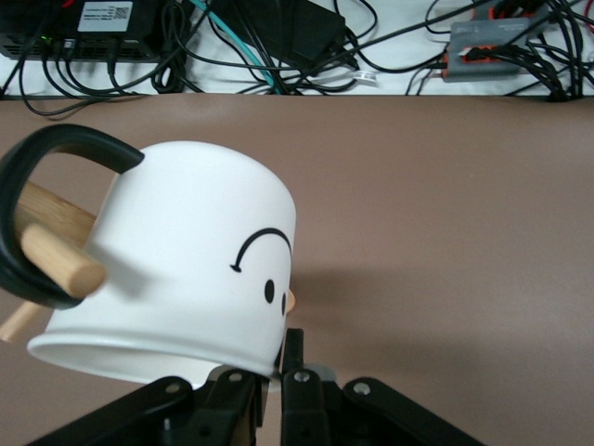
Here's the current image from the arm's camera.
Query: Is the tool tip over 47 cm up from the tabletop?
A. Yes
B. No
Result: B
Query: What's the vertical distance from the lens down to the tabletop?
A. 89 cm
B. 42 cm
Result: B
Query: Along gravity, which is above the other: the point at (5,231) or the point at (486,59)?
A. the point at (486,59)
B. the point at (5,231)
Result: B
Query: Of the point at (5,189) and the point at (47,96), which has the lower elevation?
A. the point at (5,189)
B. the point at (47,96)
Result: B
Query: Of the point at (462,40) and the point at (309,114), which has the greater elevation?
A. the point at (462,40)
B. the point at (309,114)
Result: A
